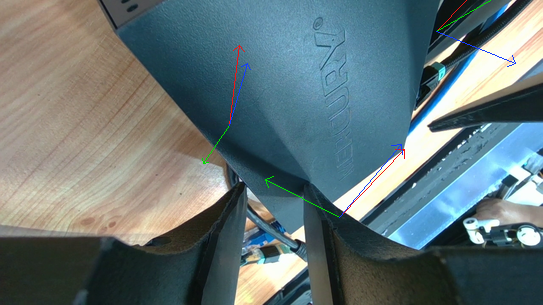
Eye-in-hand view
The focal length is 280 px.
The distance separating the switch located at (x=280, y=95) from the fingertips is 7.0 cm.
